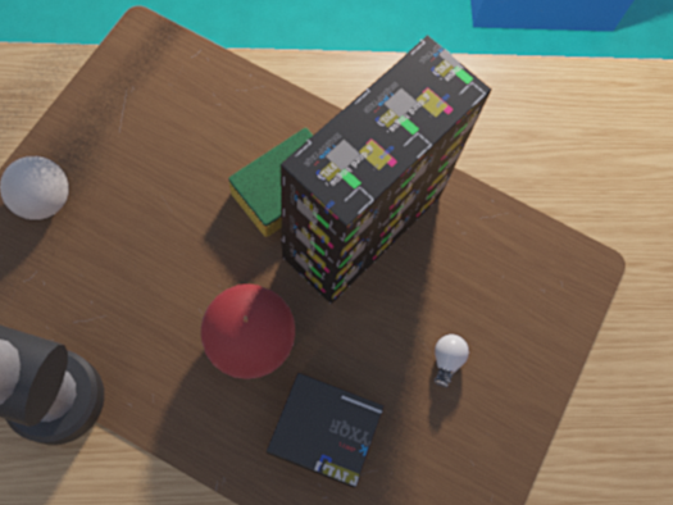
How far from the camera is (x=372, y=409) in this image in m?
0.637

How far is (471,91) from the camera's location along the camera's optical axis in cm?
54.6

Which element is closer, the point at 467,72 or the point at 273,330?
the point at 467,72

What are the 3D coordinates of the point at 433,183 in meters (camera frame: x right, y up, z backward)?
(0.085, 0.060, -0.650)

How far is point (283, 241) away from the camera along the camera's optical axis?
0.658 m

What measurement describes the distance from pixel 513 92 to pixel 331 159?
0.340 metres

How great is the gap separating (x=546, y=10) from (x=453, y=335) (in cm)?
124.8

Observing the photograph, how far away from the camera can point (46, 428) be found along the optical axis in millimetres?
610

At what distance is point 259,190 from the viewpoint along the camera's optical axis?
2.268 feet

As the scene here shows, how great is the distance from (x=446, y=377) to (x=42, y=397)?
1.081 ft

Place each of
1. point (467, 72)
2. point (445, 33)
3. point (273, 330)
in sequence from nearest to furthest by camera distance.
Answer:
point (467, 72) → point (273, 330) → point (445, 33)

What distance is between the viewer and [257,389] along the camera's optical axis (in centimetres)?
66.5

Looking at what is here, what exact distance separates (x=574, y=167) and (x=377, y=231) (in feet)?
0.883

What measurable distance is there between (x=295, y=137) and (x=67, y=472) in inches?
14.02

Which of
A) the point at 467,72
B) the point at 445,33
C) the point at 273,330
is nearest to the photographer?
the point at 467,72

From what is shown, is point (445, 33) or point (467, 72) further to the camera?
point (445, 33)

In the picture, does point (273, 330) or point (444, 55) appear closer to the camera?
point (444, 55)

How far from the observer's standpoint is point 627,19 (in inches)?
70.86

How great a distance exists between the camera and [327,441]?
62.6 centimetres

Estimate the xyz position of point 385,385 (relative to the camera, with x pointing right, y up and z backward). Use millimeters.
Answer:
(44, -119, -673)

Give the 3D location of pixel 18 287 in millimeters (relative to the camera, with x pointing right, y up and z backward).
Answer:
(-287, -32, -682)

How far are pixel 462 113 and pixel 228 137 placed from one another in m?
0.285

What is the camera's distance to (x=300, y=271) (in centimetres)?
68.9
